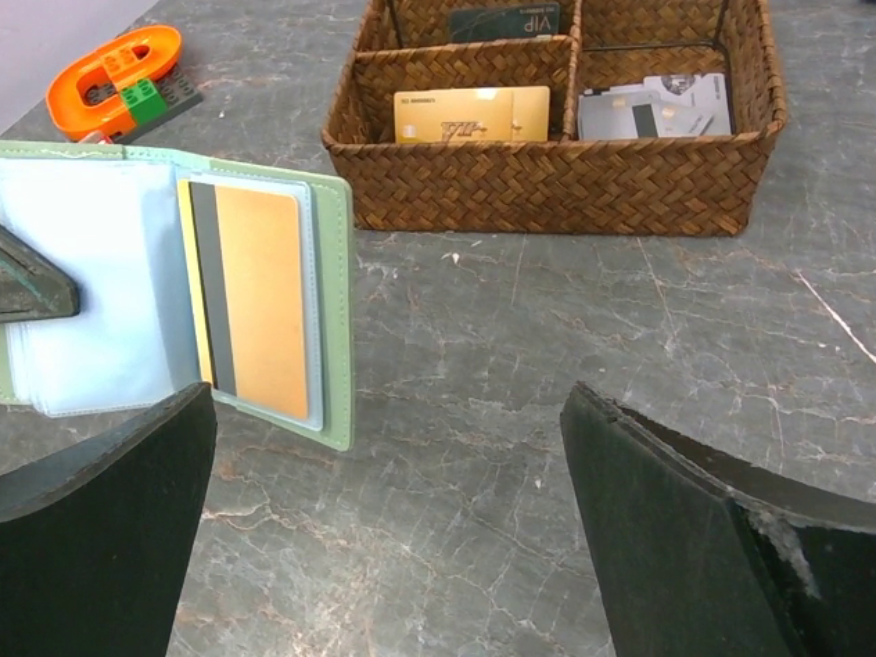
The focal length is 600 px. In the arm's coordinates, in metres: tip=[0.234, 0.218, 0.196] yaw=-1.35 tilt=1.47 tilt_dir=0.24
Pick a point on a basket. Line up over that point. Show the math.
Basket: pixel (668, 185)
Spot straight below the gripper: (471, 556)
Offset right in the image ≈ 0.130 m
Offset up in the image ≈ 0.184 m
Image right, in the arm's axes = (cos(yaw), sin(yaw)) = (cos(-1.35), sin(-1.35)) = (0.219, -0.976)
Image up, in the arm's axes = (-sin(yaw), cos(yaw)) = (0.976, 0.219)
Move = offset right · image right + offset up · image up = 0.130 · (0.219, -0.976) + 0.184 · (0.976, 0.219) = (0.208, -0.087) m
New position = tip + move = (0.234, 0.218) + (0.208, -0.087) = (0.442, 0.131) m
Length of the move = √(0.208² + (-0.087)²) = 0.225 m
Lined up already (within 0.02 m)? 0.225 ≥ 0.02, so no
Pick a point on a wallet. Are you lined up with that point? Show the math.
Wallet: pixel (200, 241)
Spot straight below the gripper: (471, 556)
Offset right in the image ≈ -0.075 m
Offset up in the image ≈ 0.077 m
Image right, in the arm's axes = (cos(yaw), sin(yaw)) = (cos(-1.35), sin(-1.35)) = (0.219, -0.976)
Image up, in the arm's axes = (-sin(yaw), cos(yaw)) = (0.976, 0.219)
Move = offset right · image right + offset up · image up = -0.075 · (0.219, -0.976) + 0.077 · (0.976, 0.219) = (0.059, 0.090) m
New position = tip + move = (0.234, 0.218) + (0.059, 0.090) = (0.293, 0.308) m
Length of the move = √(0.059² + 0.090²) = 0.108 m
Lined up (within 0.02 m)? 0.108 ≥ 0.02, so no
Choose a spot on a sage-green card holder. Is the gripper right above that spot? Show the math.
Sage-green card holder: pixel (318, 191)
Spot straight below the gripper: (471, 556)
Offset right in the image ≈ -0.022 m
Offset up in the image ≈ 0.070 m
Image right, in the arm's axes = (cos(yaw), sin(yaw)) = (cos(-1.35), sin(-1.35)) = (0.219, -0.976)
Image up, in the arm's axes = (-sin(yaw), cos(yaw)) = (0.976, 0.219)
Move = offset right · image right + offset up · image up = -0.022 · (0.219, -0.976) + 0.070 · (0.976, 0.219) = (0.064, 0.037) m
New position = tip + move = (0.234, 0.218) + (0.064, 0.037) = (0.298, 0.255) m
Length of the move = √(0.064² + 0.037²) = 0.074 m
Lined up (within 0.02 m)? 0.074 ≥ 0.02, so no
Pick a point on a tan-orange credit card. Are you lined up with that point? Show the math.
Tan-orange credit card: pixel (502, 112)
Spot straight below the gripper: (471, 556)
Offset right in the image ≈ 0.046 m
Offset up in the image ≈ 0.283 m
Image right, in the arm's axes = (cos(yaw), sin(yaw)) = (cos(-1.35), sin(-1.35)) = (0.219, -0.976)
Image up, in the arm's axes = (-sin(yaw), cos(yaw)) = (0.976, 0.219)
Move = offset right · image right + offset up · image up = 0.046 · (0.219, -0.976) + 0.283 · (0.976, 0.219) = (0.286, 0.017) m
New position = tip + move = (0.234, 0.218) + (0.286, 0.017) = (0.520, 0.235) m
Length of the move = √(0.286² + 0.017²) = 0.287 m
Lined up (within 0.02 m)? 0.287 ≥ 0.02, so no
